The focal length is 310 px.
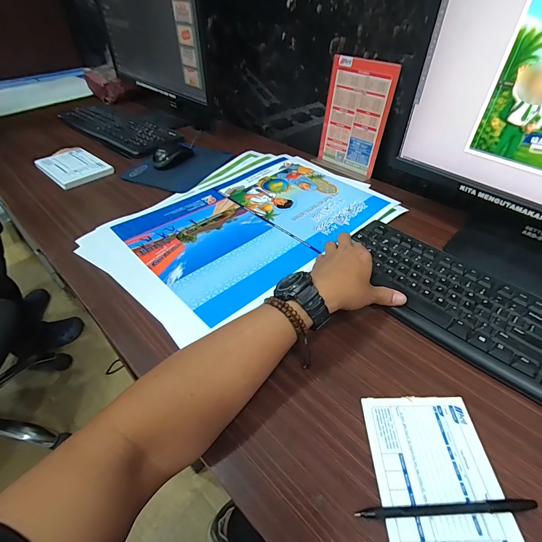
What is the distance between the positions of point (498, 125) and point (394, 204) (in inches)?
8.19

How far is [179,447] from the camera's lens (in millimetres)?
267

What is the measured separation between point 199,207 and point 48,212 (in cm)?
33.5

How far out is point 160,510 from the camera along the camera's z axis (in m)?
0.869

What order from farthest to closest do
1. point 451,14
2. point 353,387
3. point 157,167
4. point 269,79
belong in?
point 269,79
point 157,167
point 451,14
point 353,387

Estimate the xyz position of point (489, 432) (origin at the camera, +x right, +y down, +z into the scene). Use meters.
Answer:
(0.215, 0.159, 0.297)

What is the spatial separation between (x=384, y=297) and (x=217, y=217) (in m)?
0.339

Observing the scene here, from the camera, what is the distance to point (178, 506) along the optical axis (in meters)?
0.880

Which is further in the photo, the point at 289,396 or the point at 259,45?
the point at 259,45

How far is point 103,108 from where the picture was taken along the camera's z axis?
1115 millimetres

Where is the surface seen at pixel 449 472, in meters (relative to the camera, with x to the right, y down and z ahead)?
(0.163, 0.184, 0.276)

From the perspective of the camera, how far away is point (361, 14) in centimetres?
57.7

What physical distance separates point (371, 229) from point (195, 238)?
30.1 cm

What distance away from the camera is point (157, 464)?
26.0cm

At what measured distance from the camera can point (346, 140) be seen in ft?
2.319

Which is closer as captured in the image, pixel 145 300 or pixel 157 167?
pixel 145 300

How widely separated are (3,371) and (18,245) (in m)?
1.022

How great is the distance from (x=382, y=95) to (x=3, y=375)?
137.4 centimetres

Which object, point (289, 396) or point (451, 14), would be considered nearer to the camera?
point (289, 396)

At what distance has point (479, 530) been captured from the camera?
9.69 inches

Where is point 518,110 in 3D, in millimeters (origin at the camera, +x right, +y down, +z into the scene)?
(324, -210, 400)

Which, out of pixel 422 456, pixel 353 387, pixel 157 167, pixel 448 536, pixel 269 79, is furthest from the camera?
pixel 269 79

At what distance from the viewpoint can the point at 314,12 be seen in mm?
643
